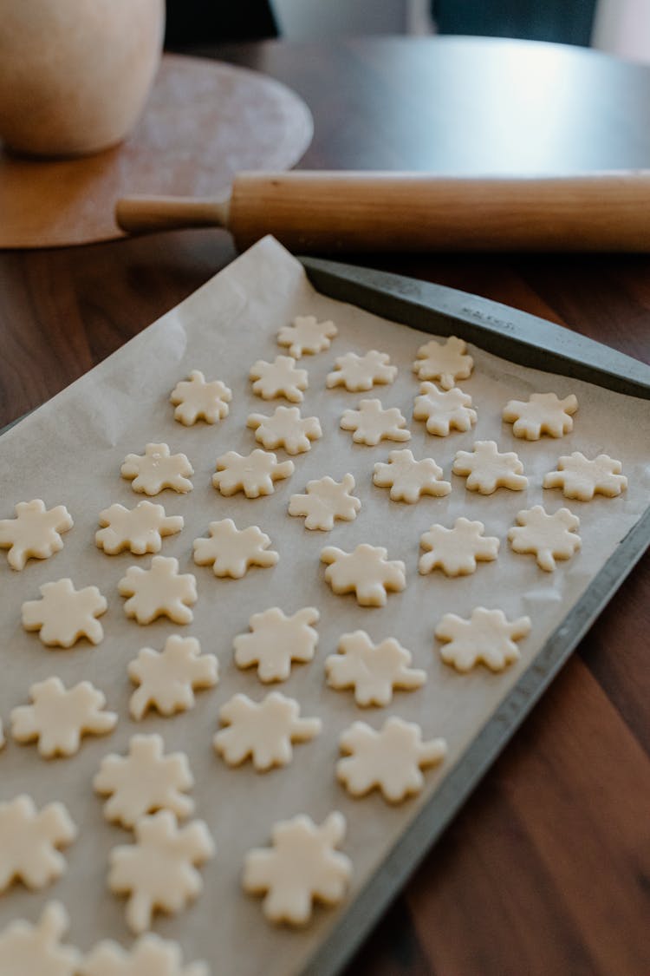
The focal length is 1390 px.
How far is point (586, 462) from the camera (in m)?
0.689
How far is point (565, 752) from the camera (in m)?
0.562
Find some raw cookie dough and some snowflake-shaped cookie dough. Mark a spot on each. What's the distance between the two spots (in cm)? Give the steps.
Raw cookie dough: at (299, 867), depth ~ 51.6 cm
Snowflake-shaped cookie dough: at (159, 867), depth ~ 52.0 cm
Offset across the image ~ 5.2 cm
Depth offset = 52.0 - 51.6 = 0.4 cm
Distance = sqrt(offset across the image**2 + depth offset**2) = sqrt(5.2**2 + 0.4**2) = 5.2 cm
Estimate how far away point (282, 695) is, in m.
0.588
